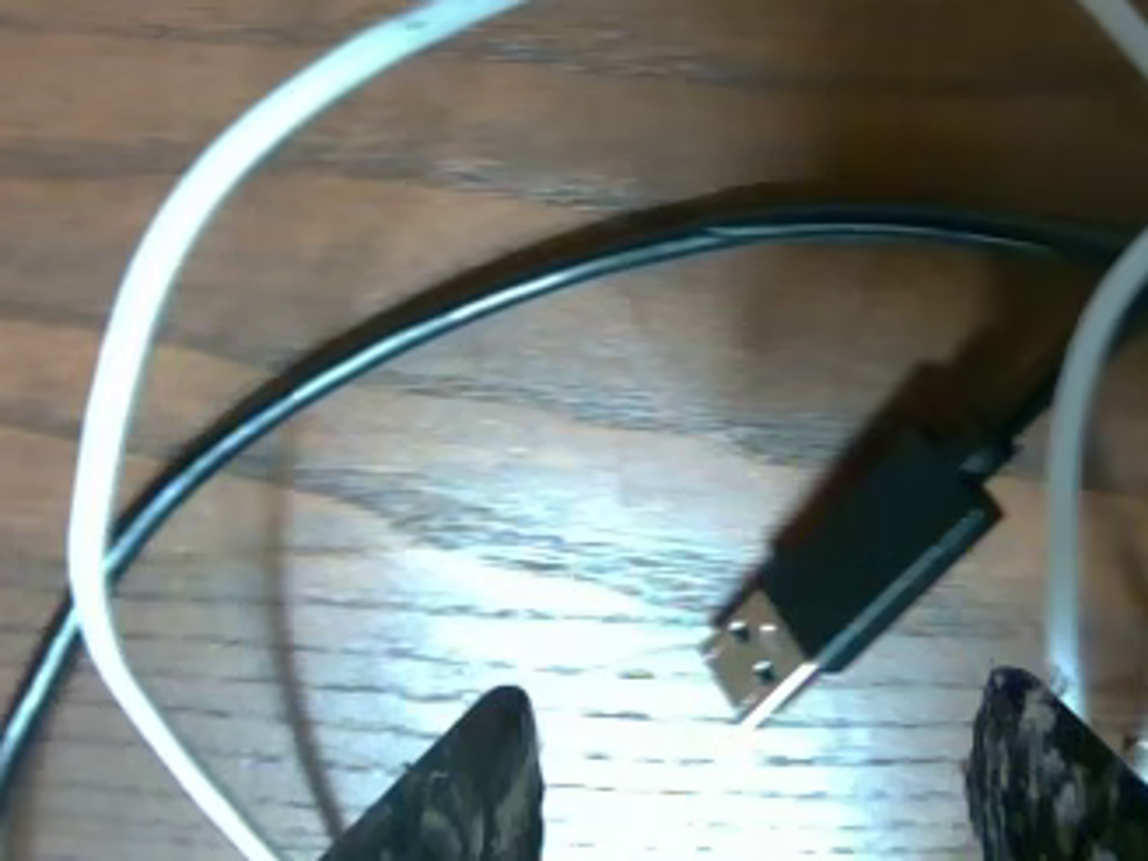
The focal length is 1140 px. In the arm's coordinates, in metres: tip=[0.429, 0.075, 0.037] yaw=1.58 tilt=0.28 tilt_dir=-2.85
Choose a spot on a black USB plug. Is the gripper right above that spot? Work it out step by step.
Black USB plug: pixel (848, 565)
Going straight down, the gripper lands at: (760, 615)
Offset right in the image ≈ 0.010 m
Offset up in the image ≈ 0.009 m
Image right, in the arm's axes = (cos(yaw), sin(yaw)) = (cos(1.58), sin(1.58)) = (-0.009, 1.000)
Image up, in the arm's axes = (-sin(yaw), cos(yaw)) = (-1.000, -0.009)
Move = offset right * image right + offset up * image up = 0.010 * (-0.009, 1.000) + 0.009 * (-1.000, -0.009) = (-0.009, 0.010) m
New position = tip + move = (0.429, 0.075) + (-0.009, 0.010) = (0.420, 0.085) m
Distance to move = sqrt((-0.009)^2 + 0.010^2) = 0.013 m
Lined up (within 0.02 m)? 0.013 < 0.02, so yes
